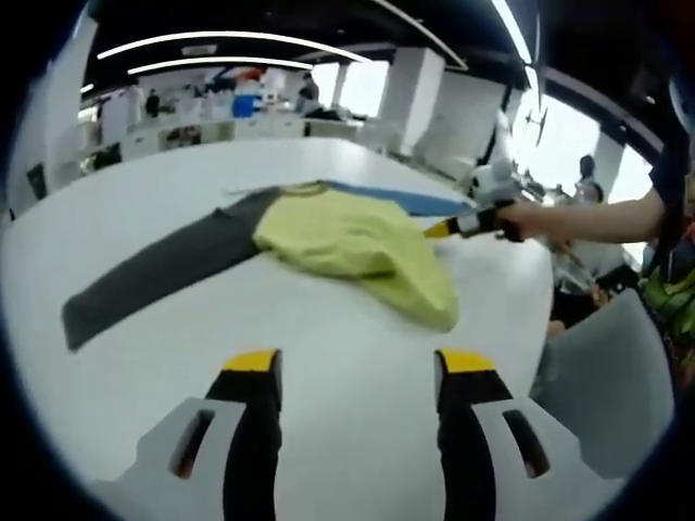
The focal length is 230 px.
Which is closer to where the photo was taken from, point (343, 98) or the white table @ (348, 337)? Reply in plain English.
The white table @ (348, 337) sits closer.
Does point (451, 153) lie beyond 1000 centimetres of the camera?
No
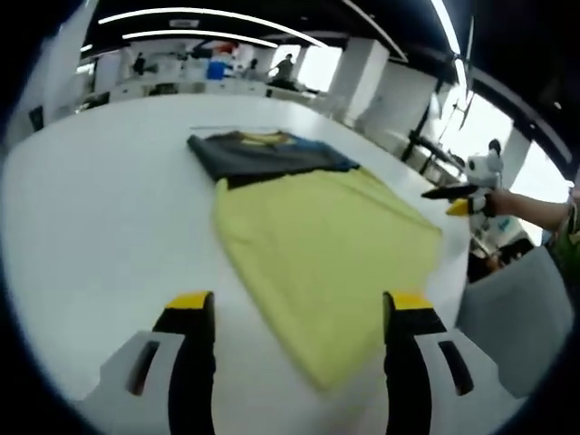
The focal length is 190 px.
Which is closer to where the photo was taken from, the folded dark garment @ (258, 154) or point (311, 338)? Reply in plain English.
Point (311, 338) sits closer.
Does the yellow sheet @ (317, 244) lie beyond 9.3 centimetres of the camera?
Yes
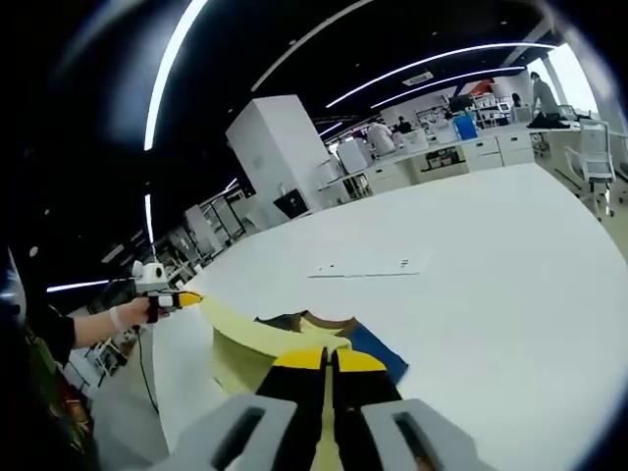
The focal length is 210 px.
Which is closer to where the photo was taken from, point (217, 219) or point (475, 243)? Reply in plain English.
Point (475, 243) sits closer.
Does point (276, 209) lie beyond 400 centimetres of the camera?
No
